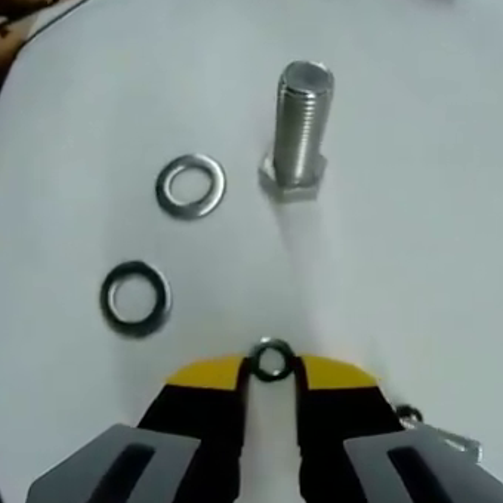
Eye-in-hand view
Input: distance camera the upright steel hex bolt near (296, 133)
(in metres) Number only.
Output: 0.113
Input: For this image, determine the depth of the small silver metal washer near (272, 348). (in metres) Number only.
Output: 0.125
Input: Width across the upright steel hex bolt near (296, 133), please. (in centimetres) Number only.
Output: 1.8
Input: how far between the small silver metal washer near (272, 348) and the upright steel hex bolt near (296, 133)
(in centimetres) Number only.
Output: 8.7
